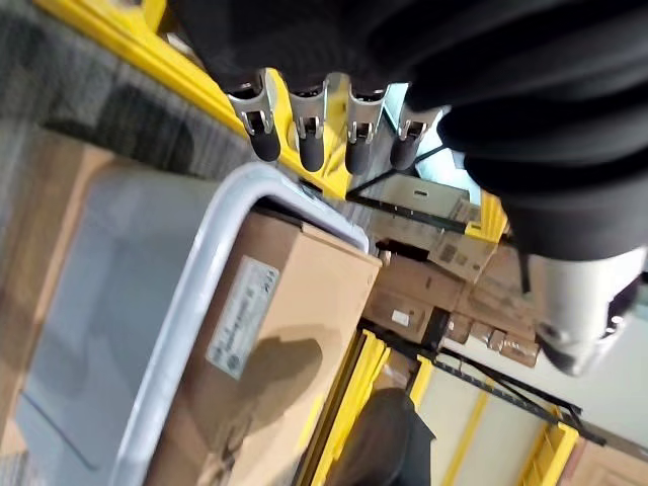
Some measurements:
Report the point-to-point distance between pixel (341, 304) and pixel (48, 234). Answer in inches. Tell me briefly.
I get 16.4 inches.
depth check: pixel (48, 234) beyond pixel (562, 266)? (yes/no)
Yes
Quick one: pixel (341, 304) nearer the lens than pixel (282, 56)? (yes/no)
No
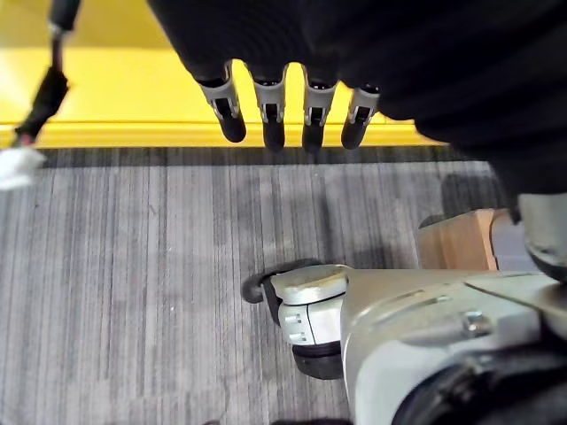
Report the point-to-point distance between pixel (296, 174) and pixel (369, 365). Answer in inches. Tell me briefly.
I get 21.7 inches.
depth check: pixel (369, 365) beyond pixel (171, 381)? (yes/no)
No
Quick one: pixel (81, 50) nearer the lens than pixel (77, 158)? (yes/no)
Yes
